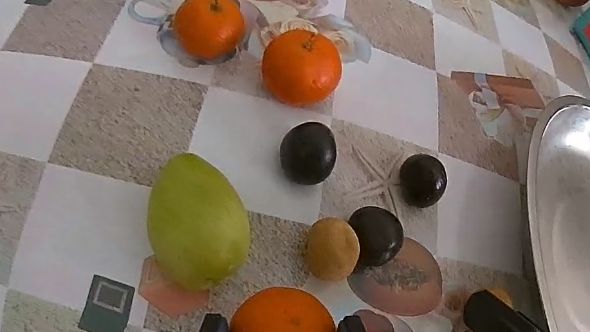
Question: Would sliding the green pear-like fruit @ [197, 222] leftward in the image start closing the horizontal gap to the small yellow fruit @ [333, 245]?
Answer: no

Question: If a cloth is pulled across the picture starting from the right edge, which gets covered first: the green pear-like fruit @ [197, 222] or the small yellow fruit @ [333, 245]?
Answer: the small yellow fruit

